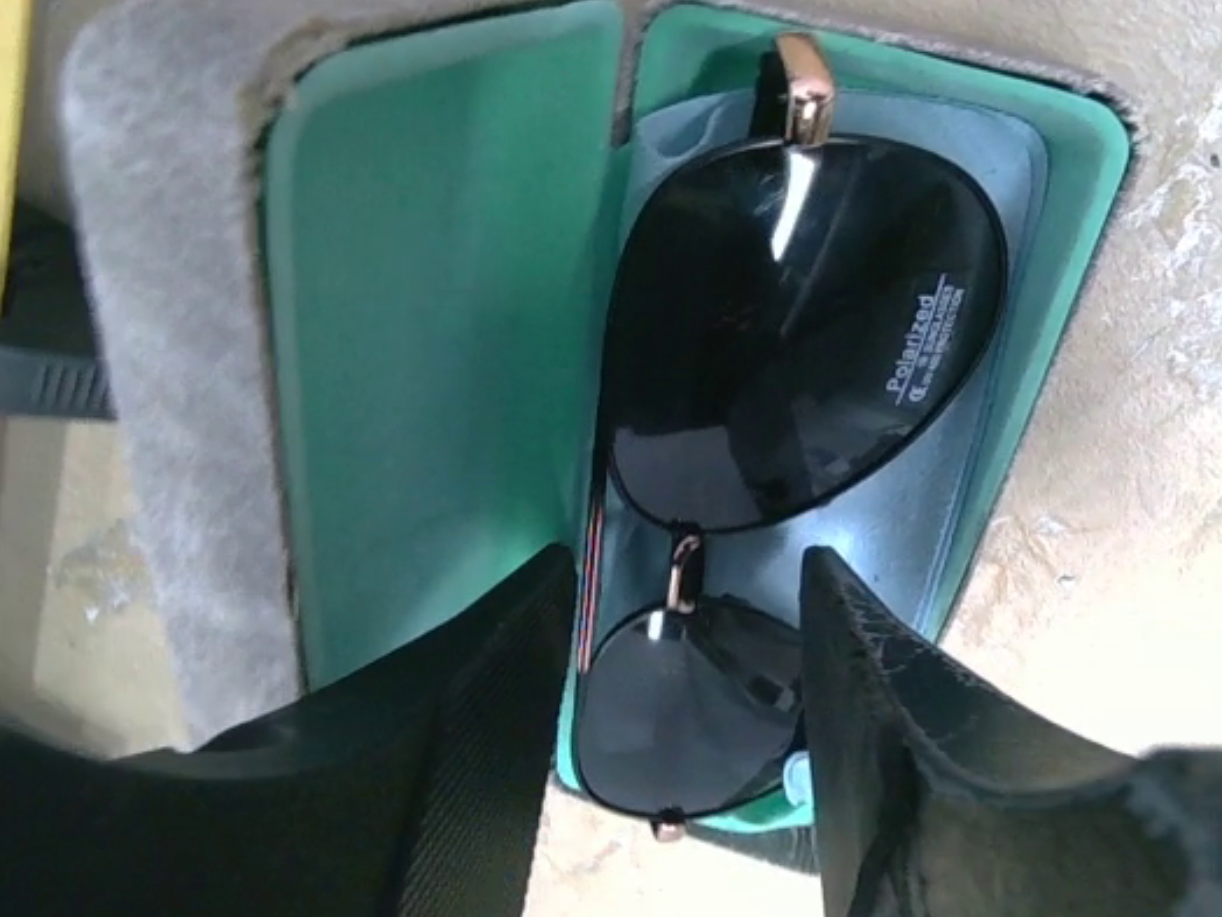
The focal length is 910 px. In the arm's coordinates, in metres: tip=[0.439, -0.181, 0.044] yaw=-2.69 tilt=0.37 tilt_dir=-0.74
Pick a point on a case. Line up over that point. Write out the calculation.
Case: at (460, 171)
Going straight down, the gripper lands at: (689, 566)
Offset right in the image: about -0.012 m
Offset up in the image: about 0.072 m
Image right, in the arm's axes = (cos(yaw), sin(yaw)) = (cos(-2.69), sin(-2.69)) = (-0.900, -0.436)
Image up, in the arm's axes = (-sin(yaw), cos(yaw)) = (0.436, -0.900)
Move = offset right * image right + offset up * image up = -0.012 * (-0.900, -0.436) + 0.072 * (0.436, -0.900) = (0.042, -0.060) m
New position = tip + move = (0.439, -0.181) + (0.042, -0.060) = (0.481, -0.241) m
Distance to move = sqrt(0.042^2 + (-0.060)^2) = 0.073 m
Already lined up (within 0.02 m)? 0.073 >= 0.02, so no
